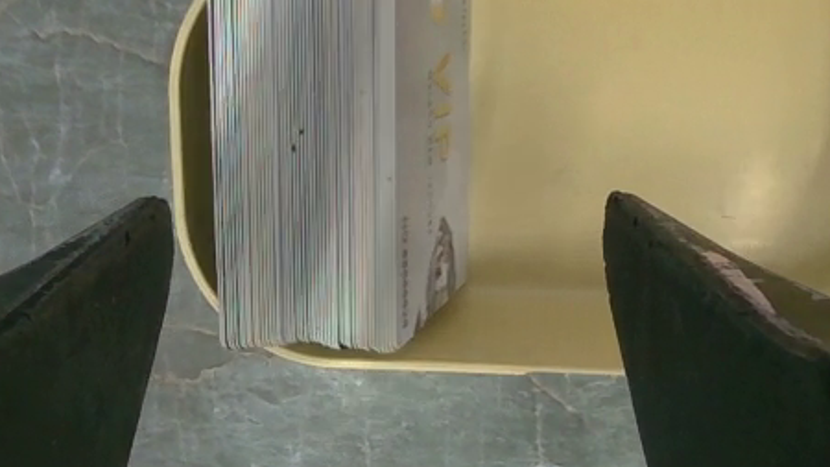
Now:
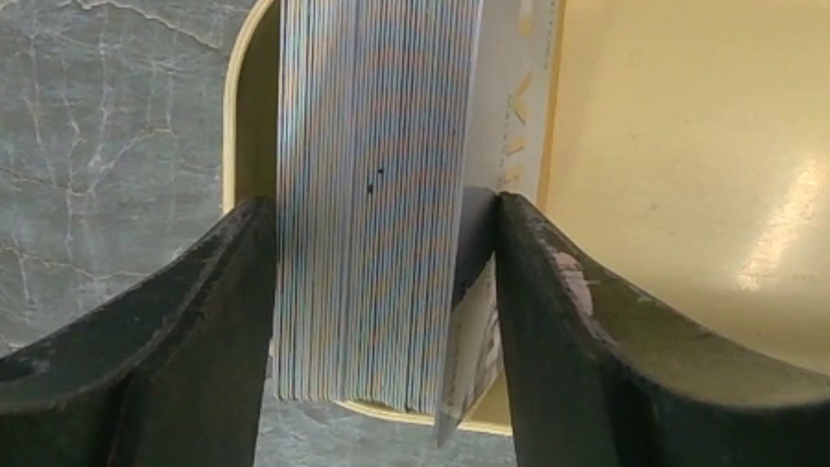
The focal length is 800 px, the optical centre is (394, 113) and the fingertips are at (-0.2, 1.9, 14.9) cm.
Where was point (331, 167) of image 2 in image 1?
[258, 133]
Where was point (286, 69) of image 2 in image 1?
[214, 52]
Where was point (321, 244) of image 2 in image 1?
[254, 203]
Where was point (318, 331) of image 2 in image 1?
[256, 284]
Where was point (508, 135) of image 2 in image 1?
[432, 102]
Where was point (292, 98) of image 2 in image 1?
[220, 76]
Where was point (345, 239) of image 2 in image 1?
[275, 195]
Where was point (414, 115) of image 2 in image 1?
[328, 79]
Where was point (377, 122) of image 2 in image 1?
[296, 89]
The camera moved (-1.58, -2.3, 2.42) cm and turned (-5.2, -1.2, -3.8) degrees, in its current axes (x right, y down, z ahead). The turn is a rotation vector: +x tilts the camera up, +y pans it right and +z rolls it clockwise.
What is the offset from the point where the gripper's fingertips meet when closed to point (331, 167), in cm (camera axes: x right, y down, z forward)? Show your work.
Same point in image 1: (258, 133)
Lens distortion: small
Without the rotation = (258, 133) rotated by (5.2, 1.2, 3.8) degrees = (276, 52)
Disparity in y = 52 − 167 = -115 px
Pixels from centre = 52 − 113 = -61 px
Depth = (focal length × move down − pixels from centre × move ahead) / disparity = (800 × (-2.3) − (-61) × 2.42) / (-115) = (-1840 − (-147.62)) / (-115) = -1692.38 / (-115) = 14.7 cm
Right of the camera = (x − centre x) × depth / focal length = (331 − 394) × 14.7 / 800 = -1.2 cm
Down from the camera = (y − centre y) × depth / focal length = (167 − 113) × 14.7 / 800 = 1.0 cm
Offset = (right, down, depth) − fingertips = (-1.2, 1.0, 14.7) − (-0.2, 1.9, 14.9) = (-1.0, -0.9, -0.2) cm
Between the fingers? maybe
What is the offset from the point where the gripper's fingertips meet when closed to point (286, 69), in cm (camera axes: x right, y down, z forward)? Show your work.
Same point in image 1: (214, 52)
Lens distortion: small
Without the rotation = (214, 52) rotated by (5.2, 1.2, 3.8) degrees = (236, -33)
Disparity in y = -33 − 69 = -102 px
Pixels from centre = -33 − 113 = -146 px
Depth = (focal length × move down − pixels from centre × move ahead) / disparity = (800 × (-2.3) − (-146) × 2.42) / (-102) = (-1840 − (-353.32)) / (-102) = -1486.68 / (-102) = 14.6 cm
Right of the camera = (x − centre x) × depth / focal length = (286 − 394) × 14.6 / 800 = -2.0 cm
Down from the camera = (y − centre y) × depth / focal length = (69 − 113) × 14.6 / 800 = -0.8 cm
Offset = (right, down, depth) − fingertips = (-2.0, -0.8, 14.6) − (-0.2, 1.9, 14.9) = (-1.8, -2.7, -0.3) cm
Between the fingers? no
